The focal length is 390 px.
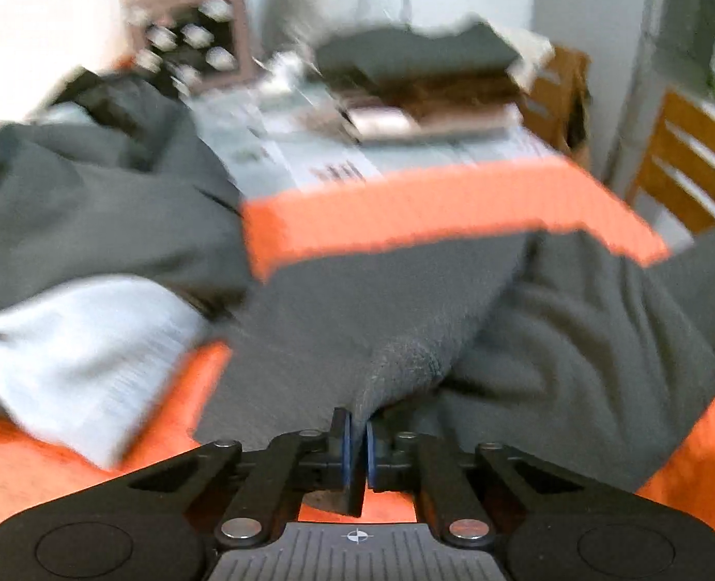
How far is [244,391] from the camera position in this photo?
0.218m

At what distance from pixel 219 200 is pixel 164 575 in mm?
310

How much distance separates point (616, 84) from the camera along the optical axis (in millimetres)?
933

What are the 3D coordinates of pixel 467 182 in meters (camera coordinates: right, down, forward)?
(0.133, -0.133, 0.451)

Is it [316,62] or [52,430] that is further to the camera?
[316,62]

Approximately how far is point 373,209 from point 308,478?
0.348 m

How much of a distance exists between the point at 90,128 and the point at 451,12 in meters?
1.203

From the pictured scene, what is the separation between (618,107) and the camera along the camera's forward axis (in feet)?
3.179

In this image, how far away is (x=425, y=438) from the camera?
0.099m

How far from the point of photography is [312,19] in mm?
686

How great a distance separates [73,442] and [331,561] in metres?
0.222

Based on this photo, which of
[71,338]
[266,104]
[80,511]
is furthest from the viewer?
[266,104]

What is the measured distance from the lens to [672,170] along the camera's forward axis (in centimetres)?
78.9

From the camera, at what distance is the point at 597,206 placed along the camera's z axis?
0.432m

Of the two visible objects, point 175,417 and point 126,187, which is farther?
point 126,187

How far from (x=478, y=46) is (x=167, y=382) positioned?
57.1cm

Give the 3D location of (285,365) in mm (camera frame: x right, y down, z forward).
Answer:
(-43, 44, 225)

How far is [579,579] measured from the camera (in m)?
0.039

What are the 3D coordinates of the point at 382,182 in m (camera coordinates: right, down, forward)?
(0.030, -0.127, 0.448)

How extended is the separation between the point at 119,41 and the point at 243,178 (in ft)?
2.576

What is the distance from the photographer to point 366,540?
0.055 meters

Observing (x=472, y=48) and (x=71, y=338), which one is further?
(x=472, y=48)

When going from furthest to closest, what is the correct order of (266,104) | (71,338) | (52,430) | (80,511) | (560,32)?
(560,32), (266,104), (71,338), (52,430), (80,511)
